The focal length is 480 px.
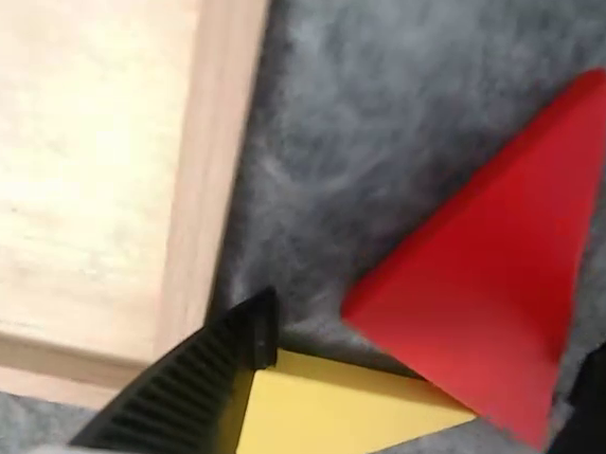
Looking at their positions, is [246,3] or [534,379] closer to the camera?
[246,3]

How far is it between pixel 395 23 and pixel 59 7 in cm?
5.9

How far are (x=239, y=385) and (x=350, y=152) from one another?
0.05 metres

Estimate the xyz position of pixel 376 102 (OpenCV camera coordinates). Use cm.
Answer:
(1.4, -2.4, 9.1)

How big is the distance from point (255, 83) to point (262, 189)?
0.073 ft

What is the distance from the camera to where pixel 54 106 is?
9.2 centimetres

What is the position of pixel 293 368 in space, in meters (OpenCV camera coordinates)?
(-0.002, 0.035, 0.120)

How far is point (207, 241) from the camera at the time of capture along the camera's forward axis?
9.6 cm

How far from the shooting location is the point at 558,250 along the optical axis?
9.6 centimetres

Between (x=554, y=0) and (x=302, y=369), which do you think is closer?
(x=554, y=0)

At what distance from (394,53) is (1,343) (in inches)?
4.64

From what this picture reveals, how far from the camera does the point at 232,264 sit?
11.3cm

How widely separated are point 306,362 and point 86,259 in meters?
0.06

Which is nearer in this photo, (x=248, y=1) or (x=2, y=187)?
(x=248, y=1)

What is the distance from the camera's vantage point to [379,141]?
0.312 ft

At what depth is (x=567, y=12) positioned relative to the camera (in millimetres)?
83

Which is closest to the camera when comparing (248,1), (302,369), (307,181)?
(248,1)

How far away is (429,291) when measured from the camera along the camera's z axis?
0.336ft

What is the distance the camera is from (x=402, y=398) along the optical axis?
12.1 centimetres

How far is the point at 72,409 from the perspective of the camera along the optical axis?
14.2 cm

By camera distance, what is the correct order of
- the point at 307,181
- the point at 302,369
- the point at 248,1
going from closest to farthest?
the point at 248,1
the point at 307,181
the point at 302,369

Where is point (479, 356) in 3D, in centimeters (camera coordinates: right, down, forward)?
(4.0, 2.9, 11.0)
